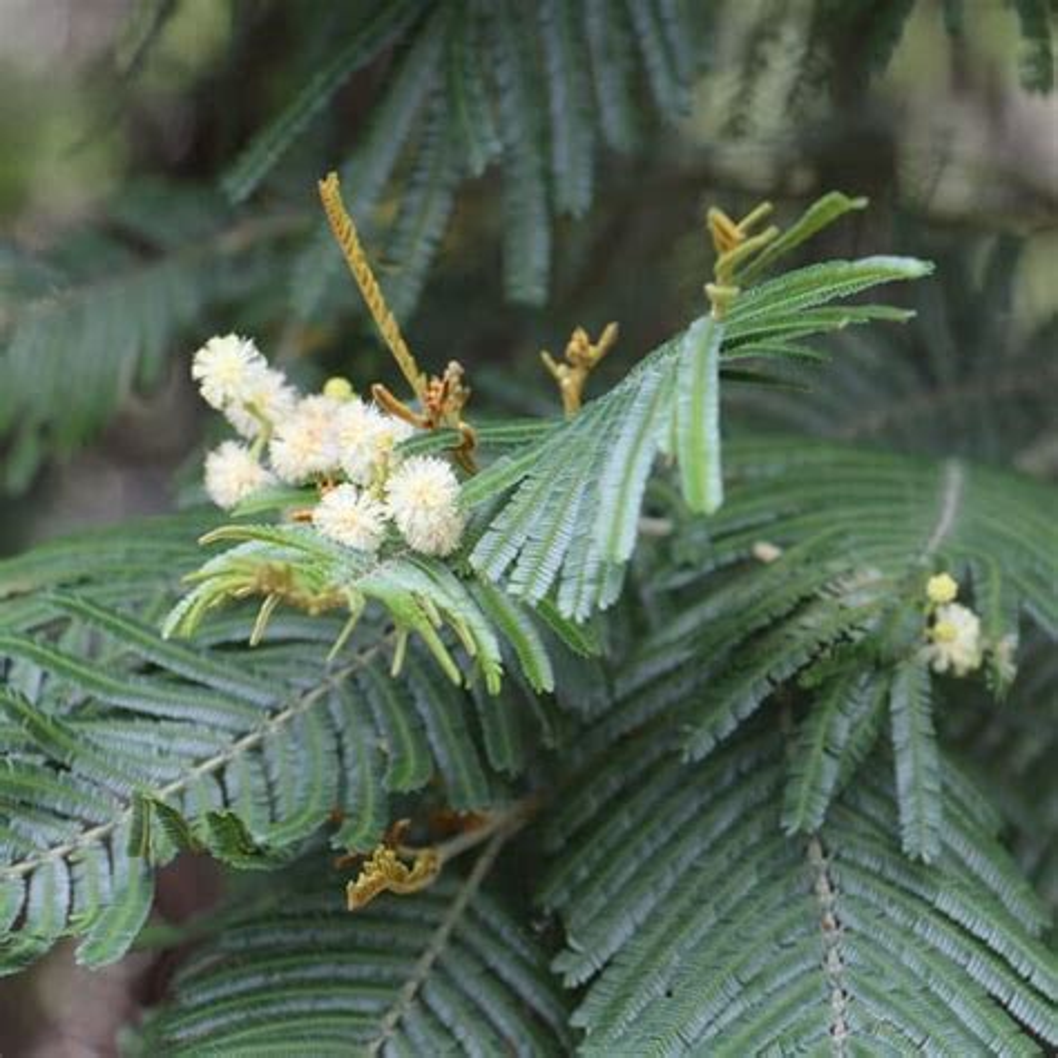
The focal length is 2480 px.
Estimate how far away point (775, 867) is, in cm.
21.2
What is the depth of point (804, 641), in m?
0.213
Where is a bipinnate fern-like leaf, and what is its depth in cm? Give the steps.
Position in the image: (643, 425)
Opposite edges: (487, 576), (911, 260)
Size in pixels = √((911 − 487)² + (576 − 260)²) = 529 px
Physical size ≈ 3.8 cm
Depth = focal length × physical size ÷ size in pixels = 2480 × 3.8 ÷ 529 = 17.8 cm
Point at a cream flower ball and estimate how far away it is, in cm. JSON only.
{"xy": [425, 505], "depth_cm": 18.0}
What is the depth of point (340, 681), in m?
0.213
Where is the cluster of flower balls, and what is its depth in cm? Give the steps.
Position in the image: (322, 454)
Opposite edges: (193, 376), (460, 534)
Size in pixels = √((460 − 193)² + (534 − 376)²) = 310 px
Physical size ≈ 2.4 cm
Depth = focal length × physical size ÷ size in pixels = 2480 × 2.4 ÷ 310 = 19.2 cm
